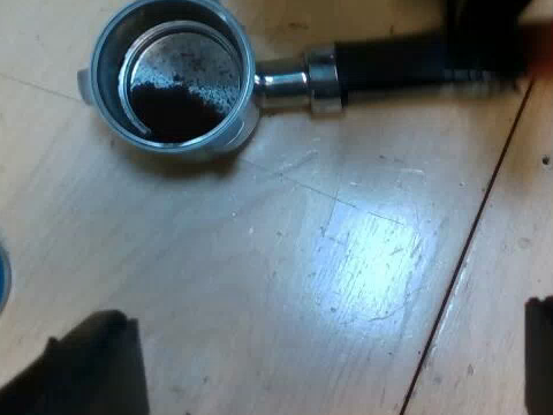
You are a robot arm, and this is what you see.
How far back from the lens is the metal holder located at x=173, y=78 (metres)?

0.277 m.

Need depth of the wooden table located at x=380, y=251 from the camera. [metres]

0.275 m.

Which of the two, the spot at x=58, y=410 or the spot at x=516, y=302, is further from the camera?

The spot at x=516, y=302.

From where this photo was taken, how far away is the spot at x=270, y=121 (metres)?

0.287 m.

